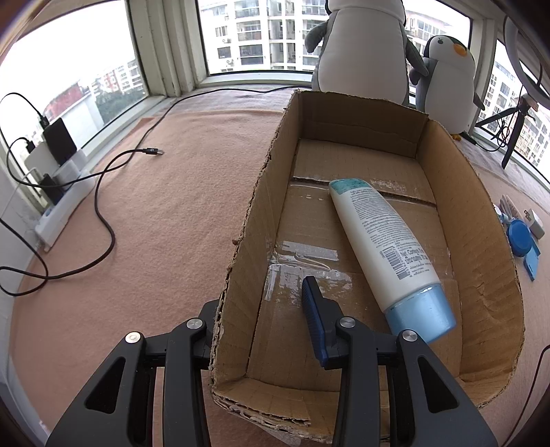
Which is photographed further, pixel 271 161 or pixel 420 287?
pixel 271 161

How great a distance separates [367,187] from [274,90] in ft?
1.137

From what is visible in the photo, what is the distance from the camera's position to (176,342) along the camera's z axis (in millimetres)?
64

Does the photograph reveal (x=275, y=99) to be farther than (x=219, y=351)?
Yes

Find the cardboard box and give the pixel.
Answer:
(464,192)

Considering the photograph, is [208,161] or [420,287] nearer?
[420,287]

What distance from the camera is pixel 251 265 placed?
10.1cm

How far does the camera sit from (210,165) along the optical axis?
21.8cm

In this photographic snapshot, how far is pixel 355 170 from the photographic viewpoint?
7.65 inches

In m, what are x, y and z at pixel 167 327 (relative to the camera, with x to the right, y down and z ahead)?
(-0.071, 0.067, 0.121)

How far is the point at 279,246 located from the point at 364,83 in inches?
11.72

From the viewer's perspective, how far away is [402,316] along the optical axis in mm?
89

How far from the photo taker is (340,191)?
0.510 ft

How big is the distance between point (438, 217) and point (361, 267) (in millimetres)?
116

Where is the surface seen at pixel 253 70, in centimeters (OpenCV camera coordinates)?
(-4.3, -38.1, 40.2)

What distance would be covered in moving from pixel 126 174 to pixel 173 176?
8.8cm

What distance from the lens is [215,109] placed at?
32.7cm

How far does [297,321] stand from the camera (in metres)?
0.117
